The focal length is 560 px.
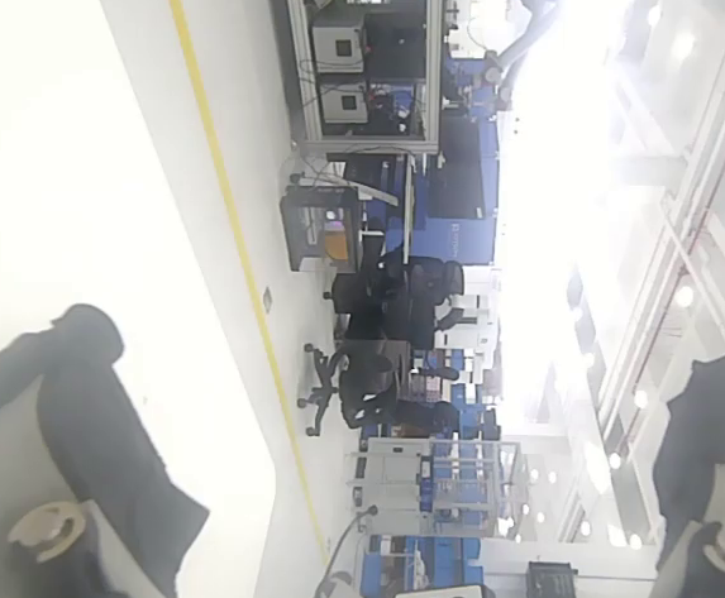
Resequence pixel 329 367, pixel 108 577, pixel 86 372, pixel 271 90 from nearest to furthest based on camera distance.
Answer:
pixel 108 577 → pixel 86 372 → pixel 271 90 → pixel 329 367

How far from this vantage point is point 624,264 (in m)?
6.52

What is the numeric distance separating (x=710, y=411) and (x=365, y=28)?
3.35 meters

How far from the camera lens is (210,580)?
634 mm

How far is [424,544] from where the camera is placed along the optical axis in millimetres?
5598

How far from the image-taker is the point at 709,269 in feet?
18.16

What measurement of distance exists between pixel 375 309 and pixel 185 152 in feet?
7.85

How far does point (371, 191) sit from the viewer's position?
3.60 meters

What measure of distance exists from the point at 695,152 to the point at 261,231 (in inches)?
189.29

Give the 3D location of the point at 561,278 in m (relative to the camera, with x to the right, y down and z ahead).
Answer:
(2.417, -0.213, 6.583)

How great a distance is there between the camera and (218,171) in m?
2.44

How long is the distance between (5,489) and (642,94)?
7492 mm

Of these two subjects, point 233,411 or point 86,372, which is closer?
point 86,372

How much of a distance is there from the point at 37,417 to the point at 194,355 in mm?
538

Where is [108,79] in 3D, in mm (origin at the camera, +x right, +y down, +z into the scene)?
(-191, -165, 475)

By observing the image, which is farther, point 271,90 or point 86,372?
point 271,90

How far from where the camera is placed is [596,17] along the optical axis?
632.2cm

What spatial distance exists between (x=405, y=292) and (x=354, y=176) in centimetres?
97.7

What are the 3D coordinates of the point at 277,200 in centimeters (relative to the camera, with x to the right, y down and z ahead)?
(-45.1, -53.4, 330.9)

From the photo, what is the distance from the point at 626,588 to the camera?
16.026 ft

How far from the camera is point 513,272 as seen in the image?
634.7 centimetres

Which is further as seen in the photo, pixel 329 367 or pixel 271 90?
pixel 329 367

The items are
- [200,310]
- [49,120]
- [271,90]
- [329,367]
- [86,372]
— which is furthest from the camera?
[329,367]
